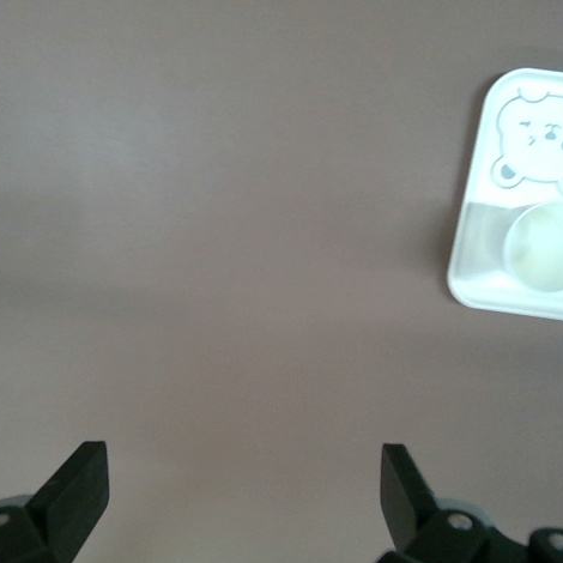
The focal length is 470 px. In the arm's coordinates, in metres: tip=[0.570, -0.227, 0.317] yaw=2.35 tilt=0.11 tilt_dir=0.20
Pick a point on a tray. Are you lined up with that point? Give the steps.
Tray: at (552, 244)
Where the gripper would land: (281, 297)
Error right in the image ≈ 0.258 m
Error up in the image ≈ 0.053 m
Image right, in the arm's axes = (cos(yaw), sin(yaw)) = (cos(2.35), sin(2.35)) = (-0.703, 0.711)
Image up, in the arm's axes = (-sin(yaw), cos(yaw)) = (-0.711, -0.703)
Move = error right × image right + error up × image up = 0.258 × (-0.703, 0.711) + 0.053 × (-0.711, -0.703) = (-0.219, 0.146) m
Target = tip + move = (0.570, -0.227) + (-0.219, 0.146) = (0.351, -0.081) m
Length of the move = √((-0.219)² + 0.146²) = 0.263 m
Lined up (within 0.02 m)? 0.263 ≥ 0.02, so no
